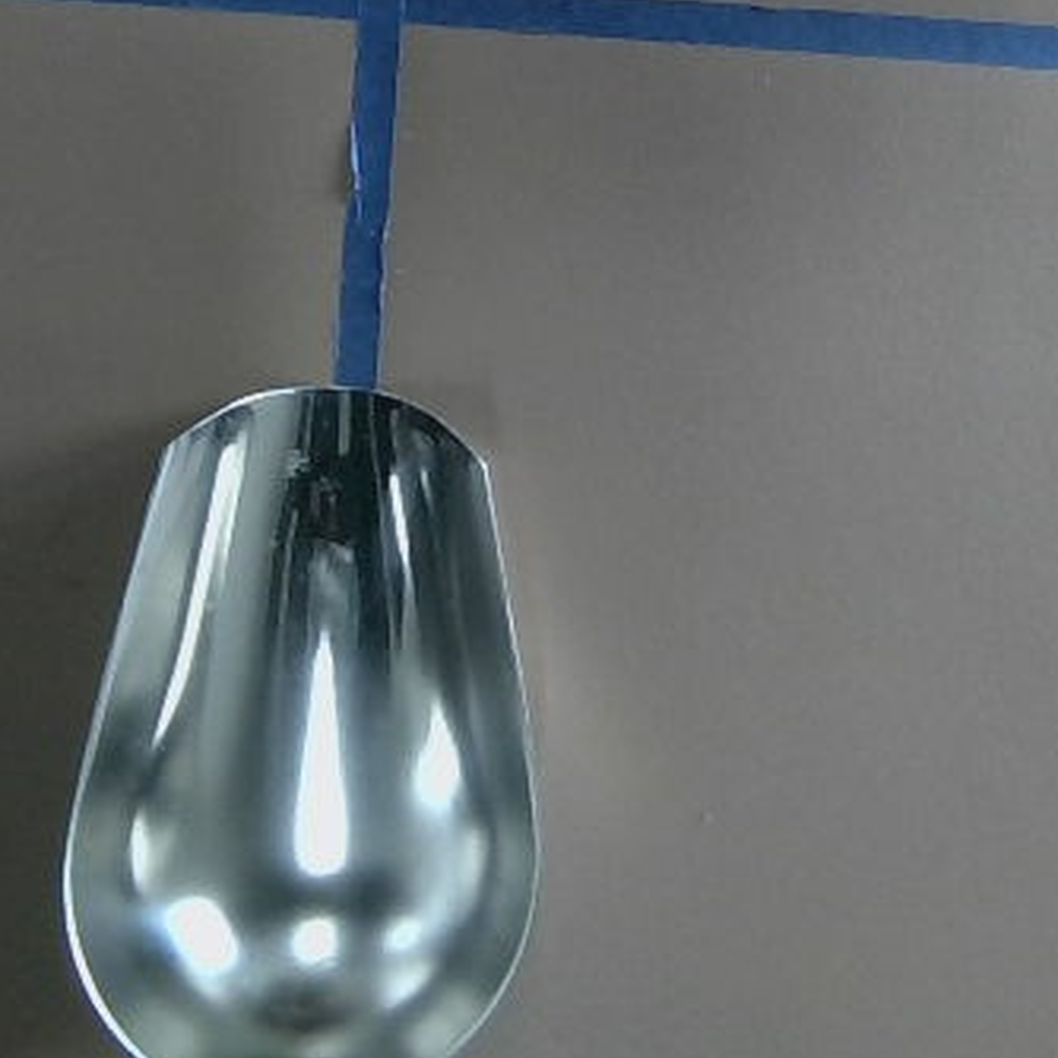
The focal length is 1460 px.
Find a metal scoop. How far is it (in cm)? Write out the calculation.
Location: (299, 869)
Endpoints: (85, 752), (525, 739)
Size in pixels = sqrt((525 - 85)^2 + (752 - 739)^2) = 440 px
Physical size: about 9.3 cm
Distance = focal length * physical size / size in pixels = 1460 * 9.3 / 440 = 30.9 cm
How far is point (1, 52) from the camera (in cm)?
33.3
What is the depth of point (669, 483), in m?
0.34
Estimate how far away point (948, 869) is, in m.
0.35
